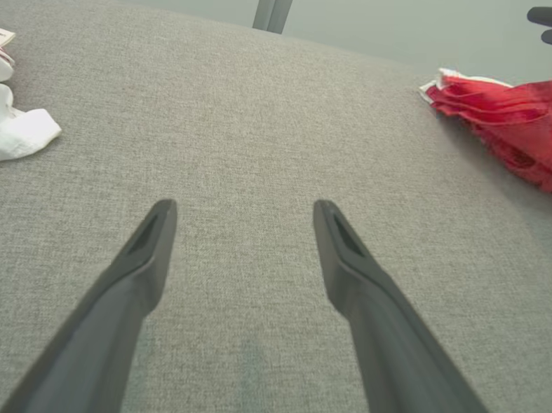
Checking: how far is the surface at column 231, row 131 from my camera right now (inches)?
8.8in
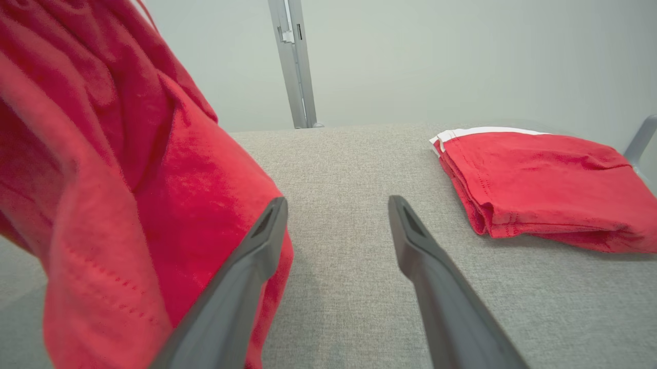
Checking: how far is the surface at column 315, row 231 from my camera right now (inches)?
9.2in
